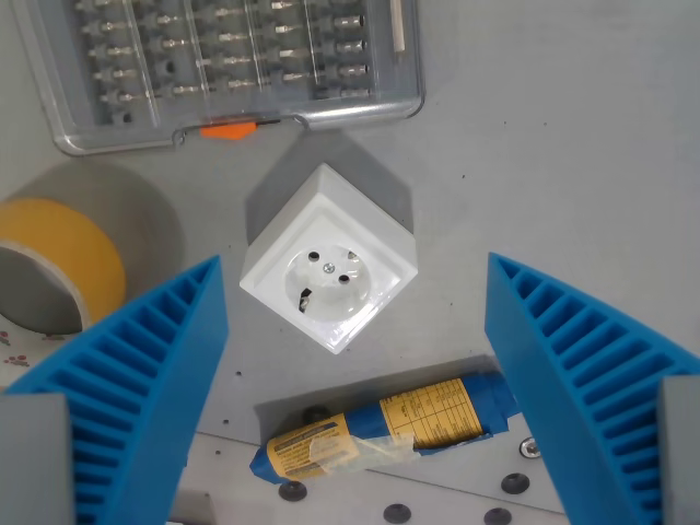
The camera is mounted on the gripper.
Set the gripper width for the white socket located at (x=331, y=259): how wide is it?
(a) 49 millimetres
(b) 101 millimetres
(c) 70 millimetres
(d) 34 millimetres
c
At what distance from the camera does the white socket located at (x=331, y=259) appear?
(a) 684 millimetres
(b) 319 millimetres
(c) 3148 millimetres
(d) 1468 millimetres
b
